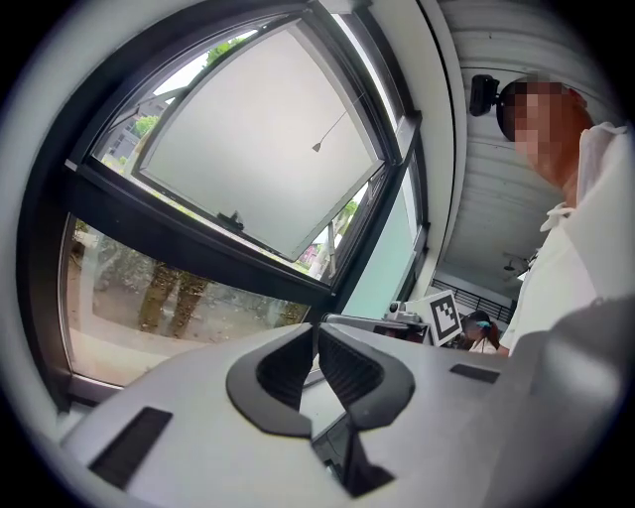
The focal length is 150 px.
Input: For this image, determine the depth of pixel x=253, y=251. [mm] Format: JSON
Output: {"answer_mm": 347}
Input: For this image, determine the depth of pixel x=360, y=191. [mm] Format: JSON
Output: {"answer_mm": 770}
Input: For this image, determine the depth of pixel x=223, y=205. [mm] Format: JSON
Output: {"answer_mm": 523}
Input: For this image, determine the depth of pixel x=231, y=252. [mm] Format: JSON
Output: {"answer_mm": 294}
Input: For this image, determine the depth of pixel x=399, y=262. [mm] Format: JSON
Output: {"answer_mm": 1577}
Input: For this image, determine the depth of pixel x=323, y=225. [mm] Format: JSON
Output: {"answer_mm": 791}
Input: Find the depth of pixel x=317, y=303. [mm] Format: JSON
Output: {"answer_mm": 584}
